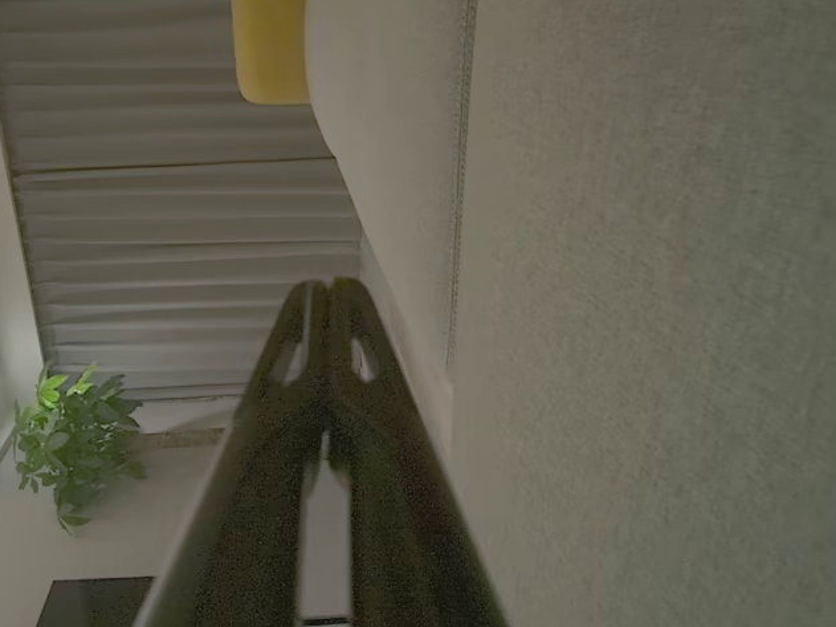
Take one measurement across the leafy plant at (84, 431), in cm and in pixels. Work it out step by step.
True size ~ 64.8 cm
Opposite edges: (20, 483), (127, 398)
Apparent size = sqrt((127 - 20)**2 + (483 - 398)**2) = 137 px
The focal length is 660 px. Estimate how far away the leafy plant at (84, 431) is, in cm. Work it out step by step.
Distance from the camera = focal length * true size / apparent size = 660 * 64.8 / 137 = 312.2 cm
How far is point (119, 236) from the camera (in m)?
3.674
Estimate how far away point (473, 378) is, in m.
0.386
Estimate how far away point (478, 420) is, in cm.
37.2
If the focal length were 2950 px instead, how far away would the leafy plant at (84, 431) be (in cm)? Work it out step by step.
Distance from the camera = focal length * true size / apparent size = 2950 * 64.8 / 137 = 1395.3 cm
